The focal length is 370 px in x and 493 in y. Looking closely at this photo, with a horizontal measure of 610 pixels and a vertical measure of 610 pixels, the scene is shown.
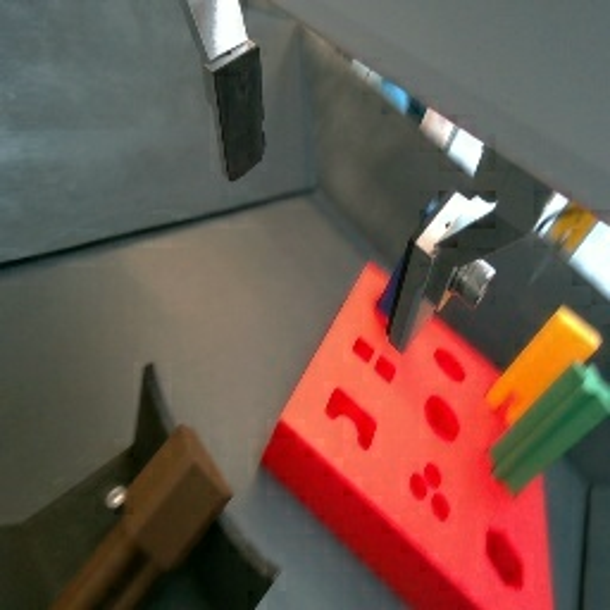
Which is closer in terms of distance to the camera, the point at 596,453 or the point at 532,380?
the point at 532,380

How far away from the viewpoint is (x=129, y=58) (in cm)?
39.3

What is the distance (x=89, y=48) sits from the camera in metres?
0.363

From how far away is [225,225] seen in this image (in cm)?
47.0

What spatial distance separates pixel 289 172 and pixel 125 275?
11.63 inches

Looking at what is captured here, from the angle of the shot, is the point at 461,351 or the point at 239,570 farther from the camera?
the point at 461,351

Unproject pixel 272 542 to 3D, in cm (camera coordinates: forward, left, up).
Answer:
(27.6, 1.9, -13.3)

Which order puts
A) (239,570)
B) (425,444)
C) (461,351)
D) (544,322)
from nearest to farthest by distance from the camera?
(239,570) < (425,444) < (461,351) < (544,322)

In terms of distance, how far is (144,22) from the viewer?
1.334 feet

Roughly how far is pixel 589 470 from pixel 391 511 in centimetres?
35.5

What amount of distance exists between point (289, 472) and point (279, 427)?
0.034m

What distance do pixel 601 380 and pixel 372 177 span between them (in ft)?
1.165

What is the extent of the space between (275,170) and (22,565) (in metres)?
0.449

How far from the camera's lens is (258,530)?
0.907 feet

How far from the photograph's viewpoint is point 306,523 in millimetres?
294

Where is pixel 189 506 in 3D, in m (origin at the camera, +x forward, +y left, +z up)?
(0.188, 0.055, -0.077)

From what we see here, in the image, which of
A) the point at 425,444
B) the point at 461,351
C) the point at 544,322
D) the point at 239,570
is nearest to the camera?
the point at 239,570

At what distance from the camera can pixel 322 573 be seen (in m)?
0.278

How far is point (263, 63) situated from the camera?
1.771 ft

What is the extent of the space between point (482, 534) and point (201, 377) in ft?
0.824

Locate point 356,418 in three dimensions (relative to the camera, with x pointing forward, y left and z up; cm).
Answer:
(32.1, -5.0, -7.3)

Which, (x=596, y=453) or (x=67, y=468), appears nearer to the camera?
(x=67, y=468)

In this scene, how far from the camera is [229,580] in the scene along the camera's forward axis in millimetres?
215
